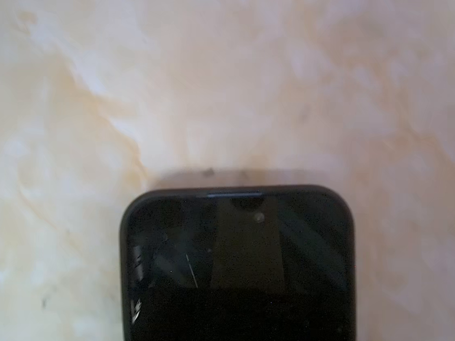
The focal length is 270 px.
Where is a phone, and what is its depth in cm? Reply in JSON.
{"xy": [239, 261], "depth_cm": 8.6}
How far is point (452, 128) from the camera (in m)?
0.10
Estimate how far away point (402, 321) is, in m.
0.10
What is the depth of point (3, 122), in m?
0.10
